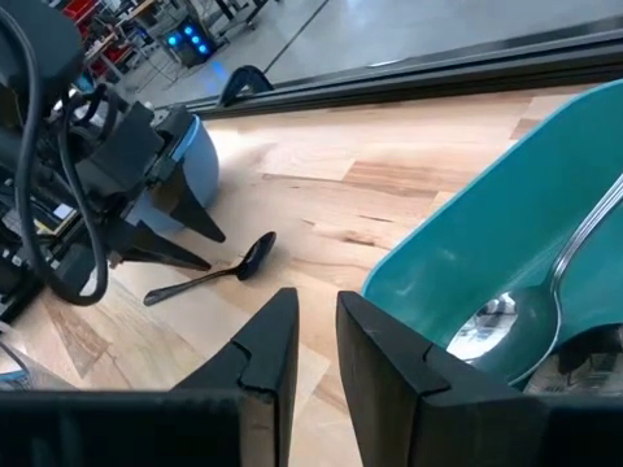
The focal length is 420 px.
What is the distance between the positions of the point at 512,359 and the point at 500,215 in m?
0.063

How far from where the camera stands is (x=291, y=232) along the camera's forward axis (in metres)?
0.343

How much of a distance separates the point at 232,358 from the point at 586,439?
4.6 cm

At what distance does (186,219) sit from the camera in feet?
1.176

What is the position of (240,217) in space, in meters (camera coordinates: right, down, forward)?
(-0.069, -0.016, 0.404)

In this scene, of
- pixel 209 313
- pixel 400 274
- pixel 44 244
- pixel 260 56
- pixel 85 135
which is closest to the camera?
pixel 400 274

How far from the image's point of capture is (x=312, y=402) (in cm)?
23.2

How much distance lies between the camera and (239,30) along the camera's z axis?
4725 mm

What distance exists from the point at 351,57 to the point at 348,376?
285.8cm

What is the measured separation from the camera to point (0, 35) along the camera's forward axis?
0.219m

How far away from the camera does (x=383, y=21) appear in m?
2.783

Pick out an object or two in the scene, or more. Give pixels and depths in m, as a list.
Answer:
- teal bin (539,221): 0.203 m

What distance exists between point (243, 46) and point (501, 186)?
4544 millimetres

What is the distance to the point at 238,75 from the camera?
1.905ft

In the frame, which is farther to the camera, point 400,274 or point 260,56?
point 260,56

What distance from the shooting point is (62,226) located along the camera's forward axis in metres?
0.642

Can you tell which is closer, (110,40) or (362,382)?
(362,382)

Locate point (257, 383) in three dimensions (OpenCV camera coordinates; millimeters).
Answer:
(-8, 21, 60)
